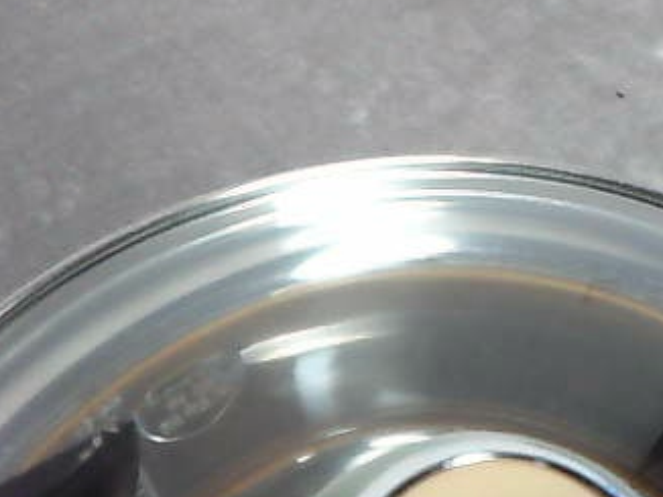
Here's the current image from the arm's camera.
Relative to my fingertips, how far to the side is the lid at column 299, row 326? 3.5 cm to the left, more or less.
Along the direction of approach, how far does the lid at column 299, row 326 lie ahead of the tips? 7.8 cm or so.
